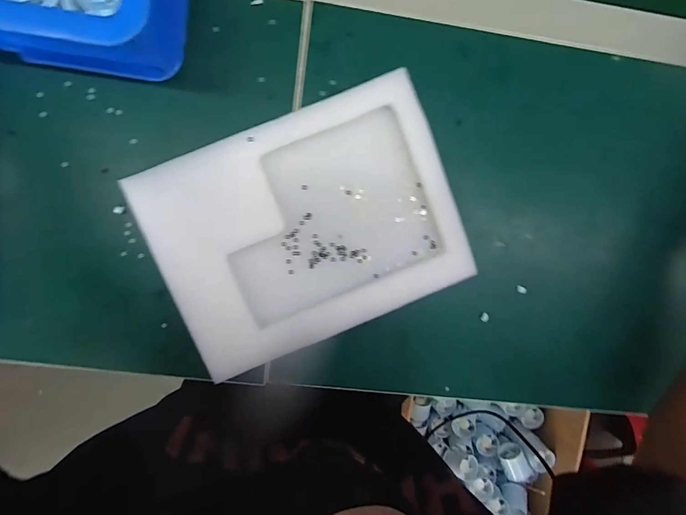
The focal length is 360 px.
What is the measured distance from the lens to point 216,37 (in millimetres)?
316

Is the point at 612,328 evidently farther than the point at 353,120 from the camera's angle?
Yes

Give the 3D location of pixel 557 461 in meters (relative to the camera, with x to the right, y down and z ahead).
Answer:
(0.436, 0.414, 0.739)

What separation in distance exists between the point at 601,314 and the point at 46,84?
58.5cm

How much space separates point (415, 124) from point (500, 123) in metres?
0.096

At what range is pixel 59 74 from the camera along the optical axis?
0.311m

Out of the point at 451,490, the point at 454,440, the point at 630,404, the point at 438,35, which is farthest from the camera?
the point at 454,440

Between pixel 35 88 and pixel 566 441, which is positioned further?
pixel 566 441

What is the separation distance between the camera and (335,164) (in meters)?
0.317

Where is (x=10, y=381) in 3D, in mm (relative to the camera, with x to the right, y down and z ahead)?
(-964, 360, 1054)

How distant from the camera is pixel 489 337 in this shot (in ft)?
1.186

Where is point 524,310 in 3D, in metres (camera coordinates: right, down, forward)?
(0.184, 0.054, 0.369)

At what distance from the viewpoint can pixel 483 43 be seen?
0.324 metres

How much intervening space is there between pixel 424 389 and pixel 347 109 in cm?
27.5

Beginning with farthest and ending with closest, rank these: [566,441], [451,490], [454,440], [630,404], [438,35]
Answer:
[454,440] → [566,441] → [630,404] → [438,35] → [451,490]

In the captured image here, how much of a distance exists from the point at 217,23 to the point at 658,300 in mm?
520

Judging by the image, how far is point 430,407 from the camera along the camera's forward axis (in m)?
0.859

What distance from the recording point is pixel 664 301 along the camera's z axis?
387mm

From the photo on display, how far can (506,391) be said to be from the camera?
371 millimetres

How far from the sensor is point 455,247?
32.5cm

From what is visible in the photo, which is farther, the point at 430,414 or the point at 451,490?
the point at 430,414

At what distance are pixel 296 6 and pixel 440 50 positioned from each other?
0.132 metres

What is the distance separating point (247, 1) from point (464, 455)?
2.837 feet
